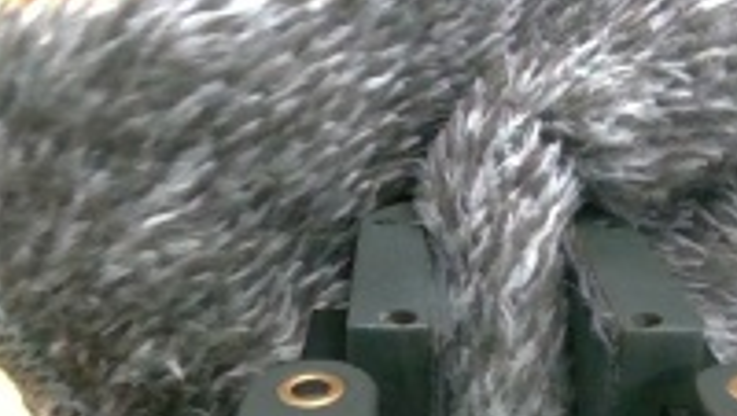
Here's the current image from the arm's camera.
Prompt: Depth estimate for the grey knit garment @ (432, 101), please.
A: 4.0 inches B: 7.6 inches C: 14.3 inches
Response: A

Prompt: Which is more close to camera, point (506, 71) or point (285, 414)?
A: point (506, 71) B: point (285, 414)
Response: B

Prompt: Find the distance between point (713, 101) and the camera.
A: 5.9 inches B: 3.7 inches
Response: B

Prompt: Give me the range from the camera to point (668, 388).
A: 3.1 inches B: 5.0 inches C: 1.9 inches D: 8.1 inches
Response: A

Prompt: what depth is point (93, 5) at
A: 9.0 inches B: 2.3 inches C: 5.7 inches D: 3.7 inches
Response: D

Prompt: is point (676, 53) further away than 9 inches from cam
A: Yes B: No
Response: B

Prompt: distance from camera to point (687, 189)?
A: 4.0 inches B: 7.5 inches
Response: A

